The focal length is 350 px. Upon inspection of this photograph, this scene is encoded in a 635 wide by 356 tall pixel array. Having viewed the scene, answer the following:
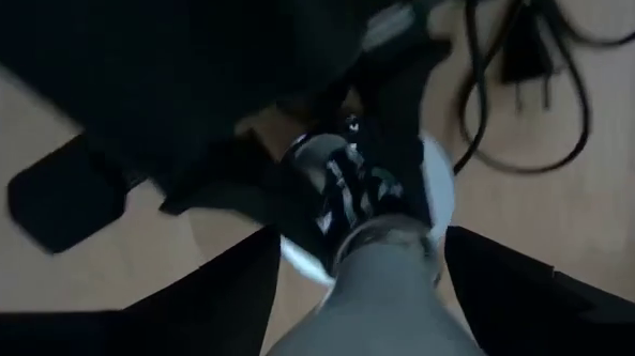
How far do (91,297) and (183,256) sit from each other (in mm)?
62

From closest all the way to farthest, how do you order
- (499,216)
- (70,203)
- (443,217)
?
(70,203) < (443,217) < (499,216)

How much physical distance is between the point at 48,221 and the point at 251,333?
0.066 metres

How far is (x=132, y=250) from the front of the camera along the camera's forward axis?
0.202 m

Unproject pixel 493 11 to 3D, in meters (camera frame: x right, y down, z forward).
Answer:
(0.091, -0.086, 0.175)

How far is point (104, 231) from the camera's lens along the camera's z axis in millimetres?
198

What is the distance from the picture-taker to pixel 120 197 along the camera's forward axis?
10.4 cm

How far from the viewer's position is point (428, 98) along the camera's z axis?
0.612 ft

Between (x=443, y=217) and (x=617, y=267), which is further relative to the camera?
(x=617, y=267)

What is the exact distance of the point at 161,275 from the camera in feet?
0.681

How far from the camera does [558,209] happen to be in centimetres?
21.0

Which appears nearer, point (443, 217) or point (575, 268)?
point (443, 217)

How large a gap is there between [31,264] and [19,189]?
5.64 inches

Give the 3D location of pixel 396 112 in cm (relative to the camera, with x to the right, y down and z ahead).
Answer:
(2.4, -2.0, 10.6)

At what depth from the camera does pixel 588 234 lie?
21.7cm

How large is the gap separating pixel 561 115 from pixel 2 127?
30.0 centimetres

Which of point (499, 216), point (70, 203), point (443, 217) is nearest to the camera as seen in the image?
point (70, 203)

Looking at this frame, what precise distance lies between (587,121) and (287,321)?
21.6 centimetres

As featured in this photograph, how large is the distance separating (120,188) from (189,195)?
0.019 metres

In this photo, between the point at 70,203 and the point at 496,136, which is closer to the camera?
the point at 70,203

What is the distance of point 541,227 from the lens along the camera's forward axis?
21.3 centimetres

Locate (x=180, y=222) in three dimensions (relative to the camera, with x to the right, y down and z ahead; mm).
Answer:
(-77, 25, 199)

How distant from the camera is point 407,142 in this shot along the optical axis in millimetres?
115
